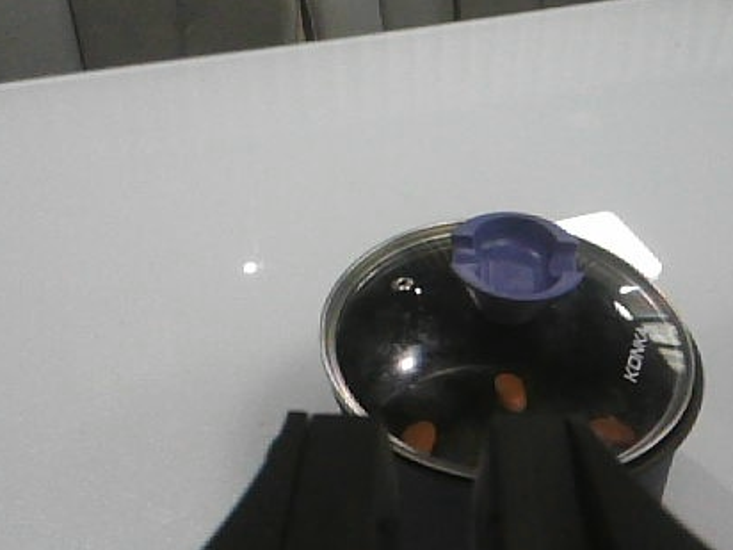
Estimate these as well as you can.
<question>is the spot at (9,501) more distant from the lens than the spot at (239,531)</question>
<answer>yes</answer>
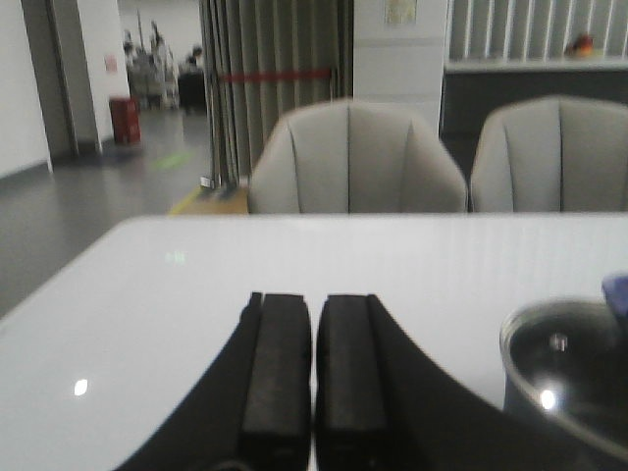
<question>is the spot at (589,345) more distant from the lens than the spot at (316,115)</question>
<answer>no</answer>
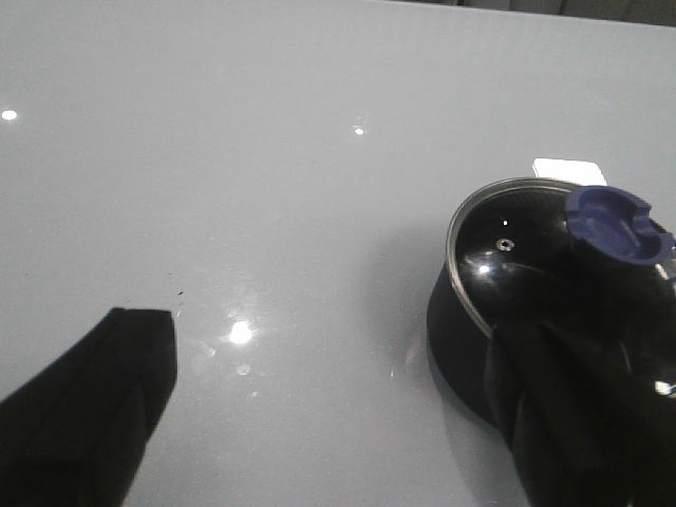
<question>is the spot at (418,57) more distant from the lens than the spot at (595,436)</question>
<answer>yes</answer>
